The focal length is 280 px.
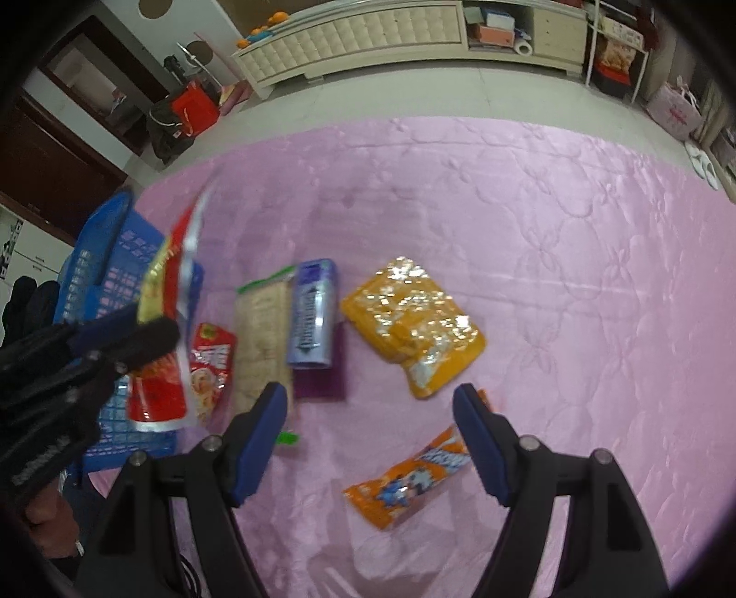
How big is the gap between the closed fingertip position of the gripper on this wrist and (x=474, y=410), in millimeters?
53

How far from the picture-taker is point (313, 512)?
0.169 meters

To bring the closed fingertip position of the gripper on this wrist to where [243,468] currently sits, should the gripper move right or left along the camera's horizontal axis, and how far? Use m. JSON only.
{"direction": "left", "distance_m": 0.038}

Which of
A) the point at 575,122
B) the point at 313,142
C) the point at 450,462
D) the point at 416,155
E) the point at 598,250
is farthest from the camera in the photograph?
the point at 575,122

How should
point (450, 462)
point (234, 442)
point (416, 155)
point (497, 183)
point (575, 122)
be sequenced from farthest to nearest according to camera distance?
point (575, 122)
point (416, 155)
point (497, 183)
point (450, 462)
point (234, 442)

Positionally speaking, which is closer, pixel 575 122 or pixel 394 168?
pixel 394 168

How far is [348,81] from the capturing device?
100.9 cm

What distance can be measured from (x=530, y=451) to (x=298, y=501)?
0.180 meters

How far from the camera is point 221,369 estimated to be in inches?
8.82

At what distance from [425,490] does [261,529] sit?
153mm

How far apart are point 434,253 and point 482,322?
2.46 inches

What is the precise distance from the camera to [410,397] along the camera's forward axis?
0.178 meters

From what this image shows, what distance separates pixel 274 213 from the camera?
0.860ft

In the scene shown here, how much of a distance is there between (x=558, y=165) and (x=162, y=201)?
56.9 centimetres

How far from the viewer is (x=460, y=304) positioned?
0.611 feet

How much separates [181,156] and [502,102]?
182.1 cm

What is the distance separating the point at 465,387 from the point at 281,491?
170 millimetres

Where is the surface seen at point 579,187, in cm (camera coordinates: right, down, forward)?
(18.6, -11.0, 18.0)

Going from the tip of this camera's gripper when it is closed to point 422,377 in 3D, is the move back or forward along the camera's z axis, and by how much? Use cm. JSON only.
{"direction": "forward", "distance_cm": 4.7}

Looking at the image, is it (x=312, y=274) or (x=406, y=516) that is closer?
(x=406, y=516)

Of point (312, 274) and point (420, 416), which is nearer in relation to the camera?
point (420, 416)

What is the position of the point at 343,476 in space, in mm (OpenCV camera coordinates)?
(-19, 115, 173)

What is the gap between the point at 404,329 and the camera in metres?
0.188

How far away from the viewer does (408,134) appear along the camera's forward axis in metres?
0.245

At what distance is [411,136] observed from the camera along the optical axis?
0.243 m

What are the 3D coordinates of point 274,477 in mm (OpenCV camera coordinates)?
(-75, 130, 185)

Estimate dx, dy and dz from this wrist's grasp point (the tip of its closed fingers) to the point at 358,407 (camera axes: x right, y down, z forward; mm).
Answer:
(-9, 29, 56)
